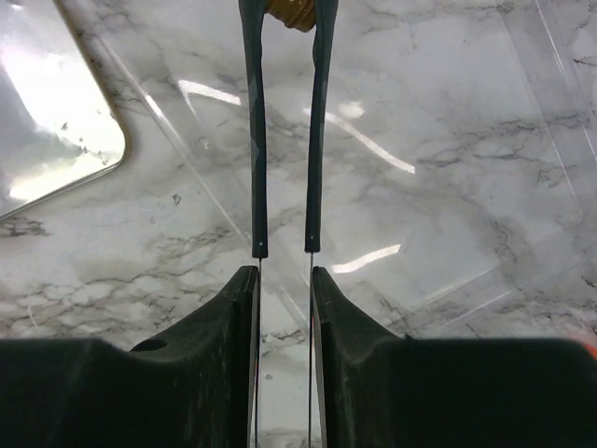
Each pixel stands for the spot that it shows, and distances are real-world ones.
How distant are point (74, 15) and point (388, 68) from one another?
20.7 cm

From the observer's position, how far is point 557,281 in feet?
0.94

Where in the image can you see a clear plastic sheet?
[420, 140]

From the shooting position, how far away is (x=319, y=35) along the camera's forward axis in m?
0.14

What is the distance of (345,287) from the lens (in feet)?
0.94

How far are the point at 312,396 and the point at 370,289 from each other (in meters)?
0.11

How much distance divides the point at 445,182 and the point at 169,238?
0.21 metres

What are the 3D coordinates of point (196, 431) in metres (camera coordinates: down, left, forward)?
(0.037, 0.019, 0.065)

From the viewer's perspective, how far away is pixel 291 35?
0.24m

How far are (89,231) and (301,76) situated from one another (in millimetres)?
194

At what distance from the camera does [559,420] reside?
1.16 inches

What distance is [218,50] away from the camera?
0.790 ft

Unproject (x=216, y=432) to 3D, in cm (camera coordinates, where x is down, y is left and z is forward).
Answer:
(4.2, 1.7, 7.4)

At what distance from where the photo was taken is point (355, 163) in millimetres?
262

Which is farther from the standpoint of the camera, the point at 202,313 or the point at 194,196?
the point at 194,196

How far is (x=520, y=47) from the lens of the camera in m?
0.24

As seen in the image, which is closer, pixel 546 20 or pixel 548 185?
pixel 546 20

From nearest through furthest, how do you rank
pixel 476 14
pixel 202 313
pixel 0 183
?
pixel 202 313, pixel 476 14, pixel 0 183
